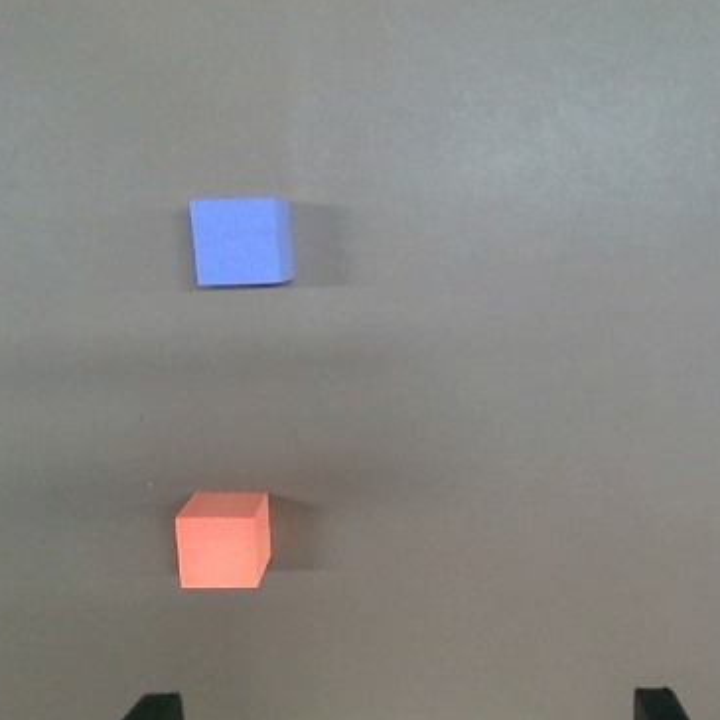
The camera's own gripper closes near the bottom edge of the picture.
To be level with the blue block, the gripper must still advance 40.0 cm.
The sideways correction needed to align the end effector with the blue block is 14.0 cm left.
